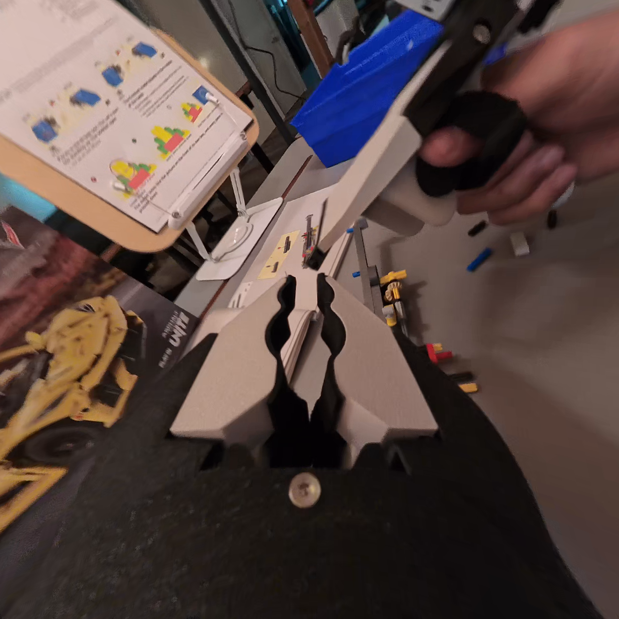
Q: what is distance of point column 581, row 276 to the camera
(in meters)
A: 0.172 meters
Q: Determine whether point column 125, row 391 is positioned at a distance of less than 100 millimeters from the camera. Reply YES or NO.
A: NO
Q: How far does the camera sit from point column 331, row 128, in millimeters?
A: 442 millimeters
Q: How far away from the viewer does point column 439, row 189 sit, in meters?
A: 0.130 meters
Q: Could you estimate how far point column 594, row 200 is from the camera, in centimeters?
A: 19.4 centimeters
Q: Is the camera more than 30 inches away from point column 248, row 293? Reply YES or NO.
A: NO
